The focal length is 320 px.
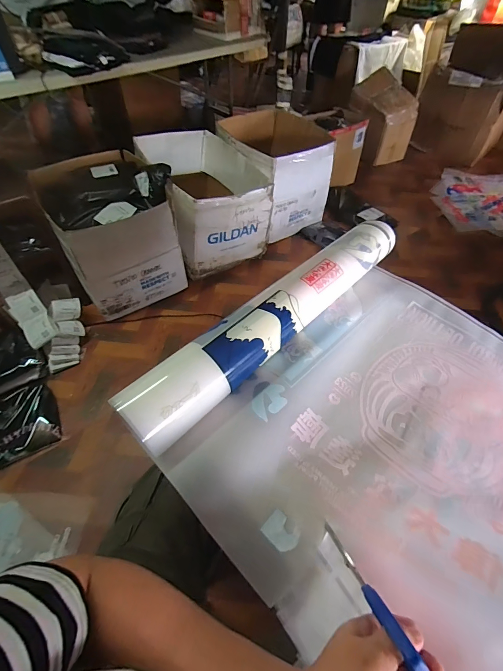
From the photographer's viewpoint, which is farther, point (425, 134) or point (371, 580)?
point (425, 134)

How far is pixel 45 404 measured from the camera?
3.667 ft

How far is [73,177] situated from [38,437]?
99.7 cm

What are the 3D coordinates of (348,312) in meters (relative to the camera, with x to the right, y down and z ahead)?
(0.181, -0.043, 0.601)

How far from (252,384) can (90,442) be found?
0.848m

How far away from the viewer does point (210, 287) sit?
151.4 centimetres

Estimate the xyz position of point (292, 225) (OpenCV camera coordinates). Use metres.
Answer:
(0.219, -0.592, 1.718)

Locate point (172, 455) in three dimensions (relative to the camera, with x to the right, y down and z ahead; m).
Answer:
(-0.106, 0.161, 0.431)

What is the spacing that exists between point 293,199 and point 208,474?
148.5 centimetres

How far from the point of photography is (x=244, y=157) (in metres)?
1.512

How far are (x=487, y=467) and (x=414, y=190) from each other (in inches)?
81.36

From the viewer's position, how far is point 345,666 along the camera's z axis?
24.5 centimetres

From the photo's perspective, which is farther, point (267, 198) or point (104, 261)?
point (267, 198)

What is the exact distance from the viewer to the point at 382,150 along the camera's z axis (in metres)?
2.122

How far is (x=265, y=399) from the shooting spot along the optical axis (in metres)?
0.483

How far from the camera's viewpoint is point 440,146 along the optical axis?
2167 millimetres

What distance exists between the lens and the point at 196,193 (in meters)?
1.836

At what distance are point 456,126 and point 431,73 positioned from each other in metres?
0.364

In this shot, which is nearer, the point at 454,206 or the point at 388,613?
the point at 388,613

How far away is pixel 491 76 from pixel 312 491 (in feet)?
8.789

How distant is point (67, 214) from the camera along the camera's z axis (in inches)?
52.06

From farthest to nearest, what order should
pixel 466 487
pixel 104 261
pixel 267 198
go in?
pixel 267 198, pixel 104 261, pixel 466 487

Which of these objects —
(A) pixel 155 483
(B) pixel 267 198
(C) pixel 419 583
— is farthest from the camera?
(B) pixel 267 198
